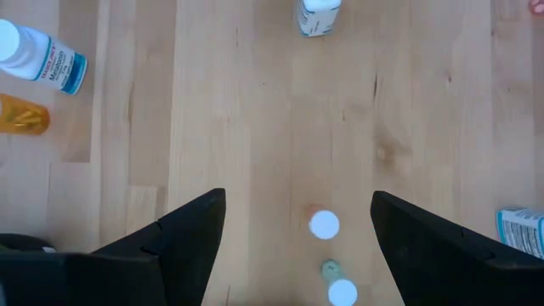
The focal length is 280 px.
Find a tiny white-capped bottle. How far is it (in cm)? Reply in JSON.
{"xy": [324, 224], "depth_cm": 25.3}
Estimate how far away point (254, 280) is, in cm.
31.3
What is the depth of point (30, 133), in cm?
30.7
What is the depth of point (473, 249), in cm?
6.1
